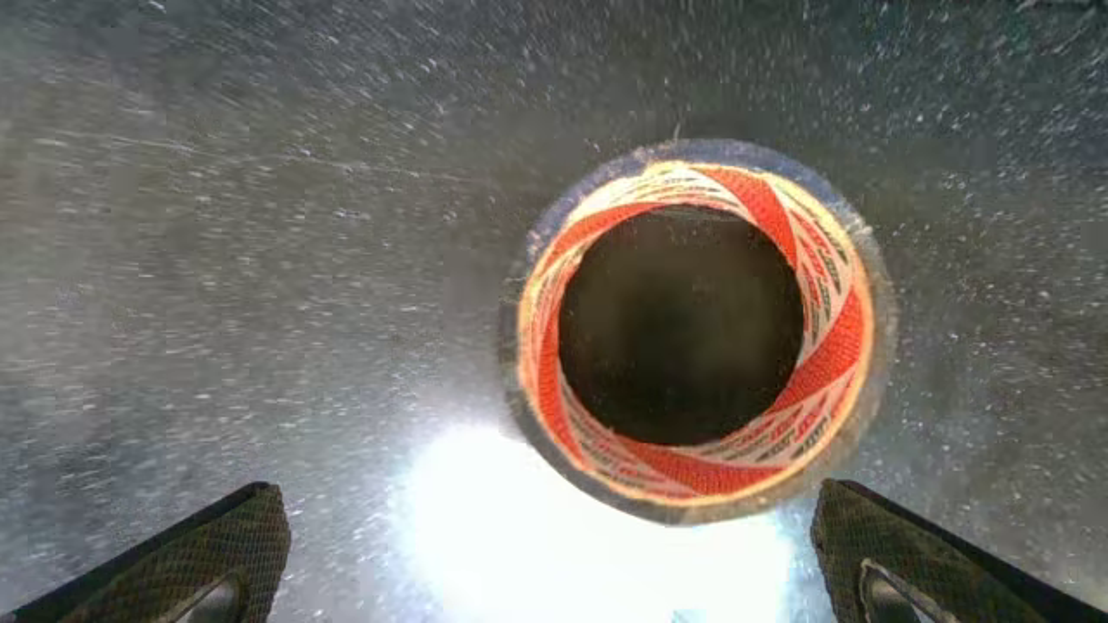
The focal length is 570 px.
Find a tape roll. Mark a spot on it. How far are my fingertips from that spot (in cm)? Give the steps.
Where the fingertips would meet: at (552, 491), depth ≈ 9.9 cm
Tape roll: at (714, 481), depth ≈ 14.1 cm
Forward = object depth - fingertip depth = 14.1 - 9.9 = 4.2 cm
Right of the fingertips ≈ 4.0 cm
Down from the fingertips ≈ 1.1 cm
Straight-line distance = √(forward² + right² + down²) = √(4.2² + 4.0² + 1.1²) = 5.9 cm
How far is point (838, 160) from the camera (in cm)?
17.2
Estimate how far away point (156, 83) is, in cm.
21.8
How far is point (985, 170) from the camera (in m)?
0.164
